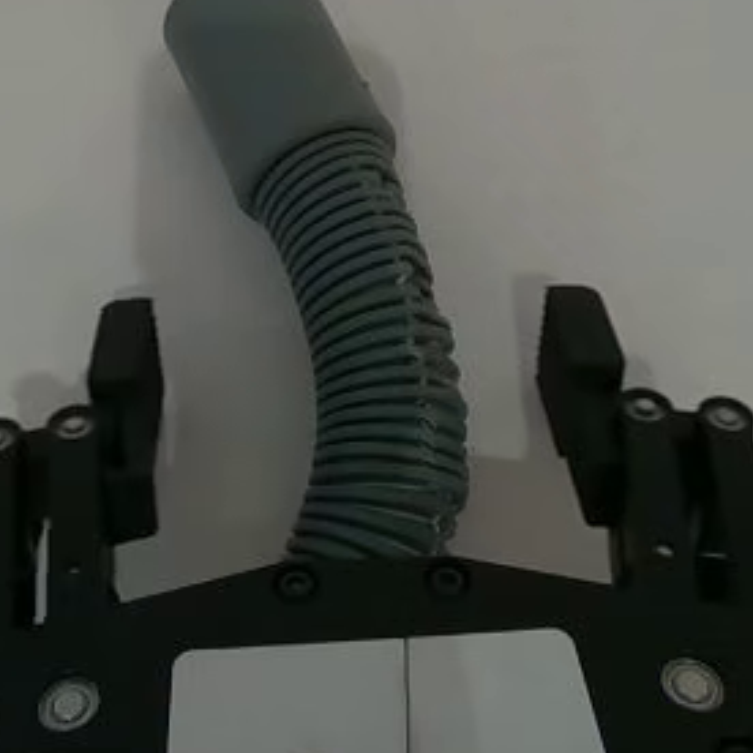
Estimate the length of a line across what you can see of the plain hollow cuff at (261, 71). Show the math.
True size: about 2.6 cm
Edges: (196, 104), (340, 32)
Size in pixels = sqrt((340 - 196)^2 + (104 - 32)^2) = 161 px
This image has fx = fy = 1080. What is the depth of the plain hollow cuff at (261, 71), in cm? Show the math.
Depth = focal length * true size / size in pixels = 1080 * 2.6 / 161 = 17.4 cm
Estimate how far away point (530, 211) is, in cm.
18.1
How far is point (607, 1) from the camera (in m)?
0.197
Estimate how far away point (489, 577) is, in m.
0.115
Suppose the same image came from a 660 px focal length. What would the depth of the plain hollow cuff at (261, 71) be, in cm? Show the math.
Depth = focal length * true size / size in pixels = 660 * 2.6 / 161 = 10.7 cm
